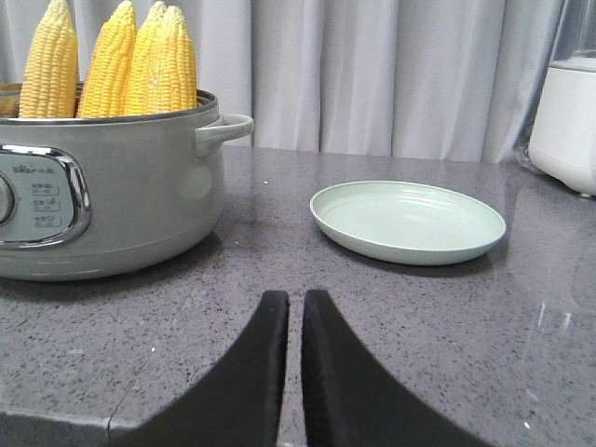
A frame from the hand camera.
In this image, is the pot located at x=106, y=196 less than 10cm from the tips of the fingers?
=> No
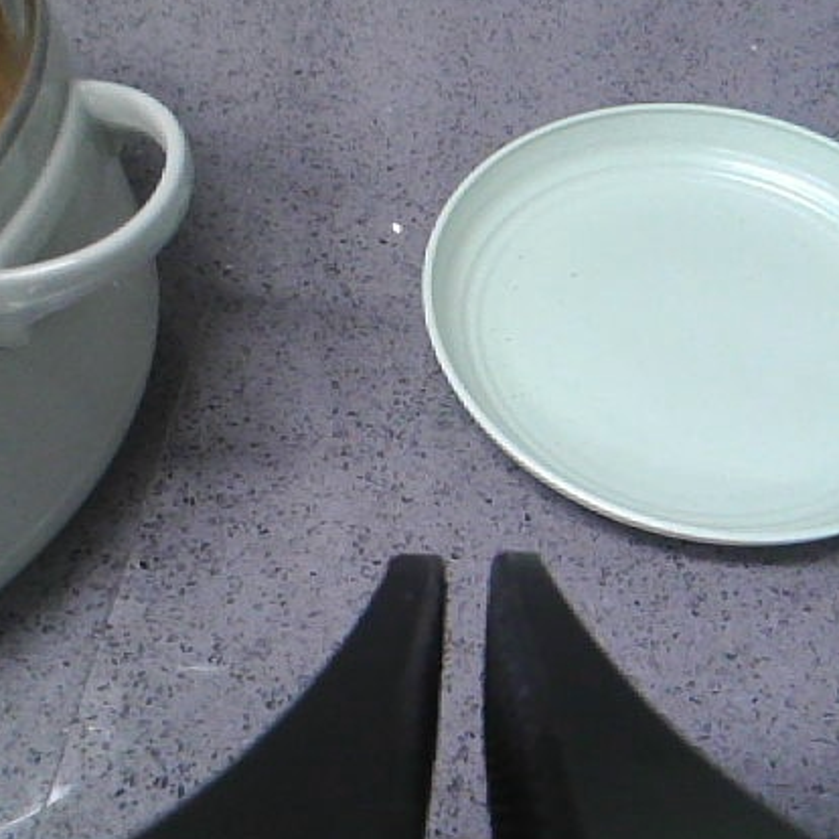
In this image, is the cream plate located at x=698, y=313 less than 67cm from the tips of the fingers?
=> Yes
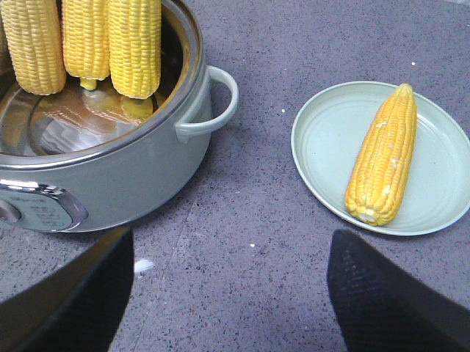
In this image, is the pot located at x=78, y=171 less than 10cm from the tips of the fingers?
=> No
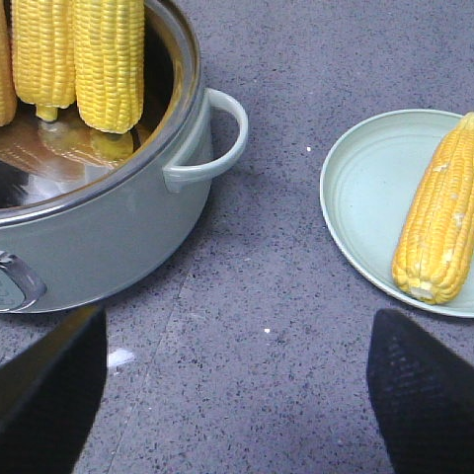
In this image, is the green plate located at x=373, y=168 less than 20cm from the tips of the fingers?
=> No
